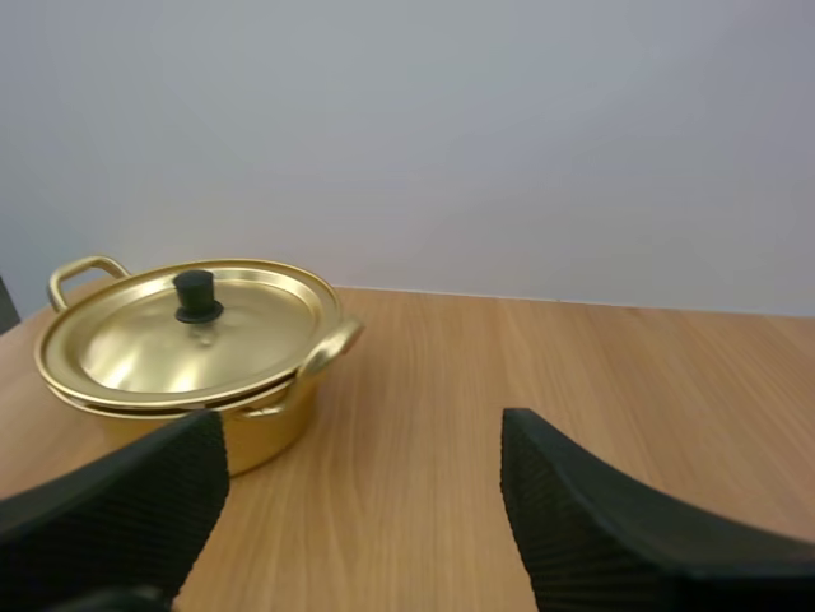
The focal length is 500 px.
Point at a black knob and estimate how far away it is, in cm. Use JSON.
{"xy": [194, 283], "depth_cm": 29.8}
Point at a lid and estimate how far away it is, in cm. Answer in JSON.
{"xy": [187, 334], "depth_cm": 29.2}
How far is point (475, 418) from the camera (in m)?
0.351
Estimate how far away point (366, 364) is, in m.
0.407
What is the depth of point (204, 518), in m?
0.103
